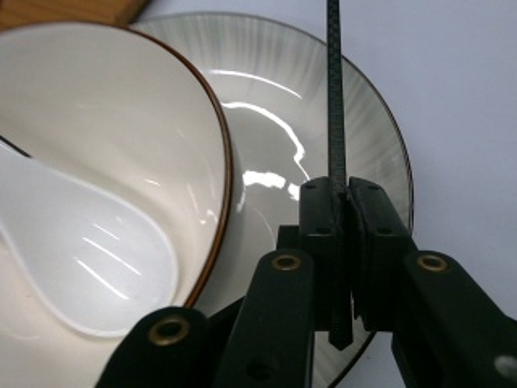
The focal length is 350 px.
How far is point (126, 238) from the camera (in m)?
0.124
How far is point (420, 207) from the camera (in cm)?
15.9
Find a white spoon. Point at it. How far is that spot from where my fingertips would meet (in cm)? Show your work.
Where the fingertips would meet: at (335, 220), depth ≈ 11.2 cm
White spoon: at (91, 246), depth ≈ 12.1 cm
Forward = object depth - fingertip depth = 12.1 - 11.2 = 0.9 cm
Right of the fingertips ≈ -8.4 cm
Down from the fingertips ≈ 1.0 cm
Straight-line distance = sqrt(forward^2 + right^2 + down^2) = sqrt(0.9^2 + (-8.4)^2 + 1.0^2) = 8.5 cm
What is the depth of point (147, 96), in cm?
12.1
